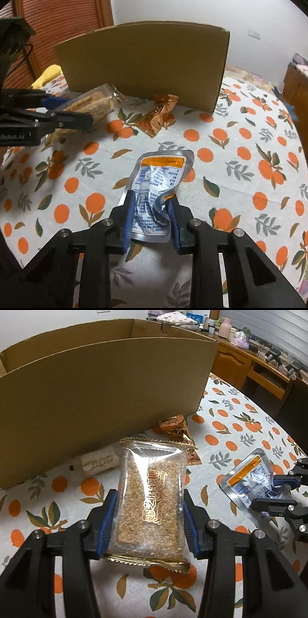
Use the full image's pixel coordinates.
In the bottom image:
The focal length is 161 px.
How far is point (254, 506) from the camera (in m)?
0.142
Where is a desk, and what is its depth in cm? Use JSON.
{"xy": [229, 424], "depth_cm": 24.0}
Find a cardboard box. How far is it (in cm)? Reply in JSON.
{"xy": [88, 391], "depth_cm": 11.9}
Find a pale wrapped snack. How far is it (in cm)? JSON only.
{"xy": [98, 462], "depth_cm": 15.8}
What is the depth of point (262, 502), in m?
0.134
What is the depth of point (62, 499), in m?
0.142
